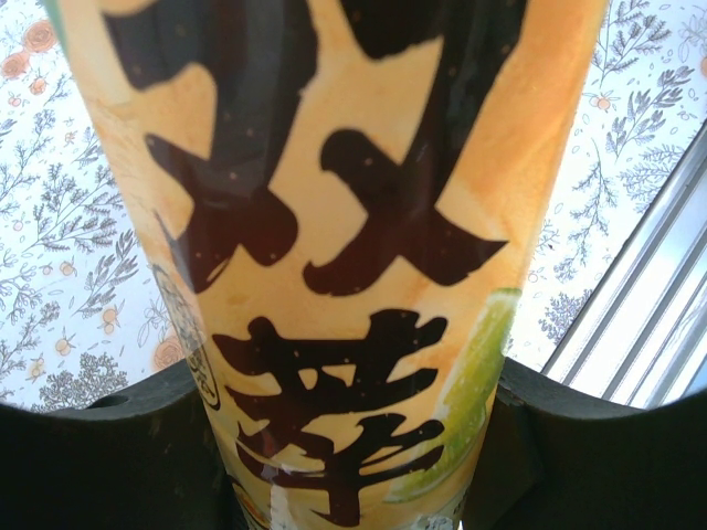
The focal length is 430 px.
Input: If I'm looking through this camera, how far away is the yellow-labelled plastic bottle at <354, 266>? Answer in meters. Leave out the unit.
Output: 0.054
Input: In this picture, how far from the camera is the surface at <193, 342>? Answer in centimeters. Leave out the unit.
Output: 6.7
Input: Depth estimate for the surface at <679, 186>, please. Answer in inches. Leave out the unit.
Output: 14.1
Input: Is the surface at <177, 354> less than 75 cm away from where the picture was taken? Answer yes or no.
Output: yes
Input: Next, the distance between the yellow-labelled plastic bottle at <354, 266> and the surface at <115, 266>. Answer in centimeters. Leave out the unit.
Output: 39.0
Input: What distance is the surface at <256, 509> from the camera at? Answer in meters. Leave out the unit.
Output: 0.088
